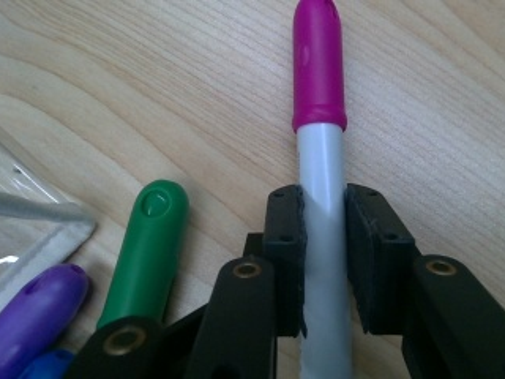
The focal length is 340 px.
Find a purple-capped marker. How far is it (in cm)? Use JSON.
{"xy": [33, 311], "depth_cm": 9.5}
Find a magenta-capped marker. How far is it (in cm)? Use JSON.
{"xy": [319, 149], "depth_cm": 8.7}
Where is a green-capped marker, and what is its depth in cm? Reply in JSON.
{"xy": [149, 243], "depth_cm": 9.9}
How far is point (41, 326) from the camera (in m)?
0.096
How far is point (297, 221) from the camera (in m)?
0.075
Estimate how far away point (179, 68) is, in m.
0.125
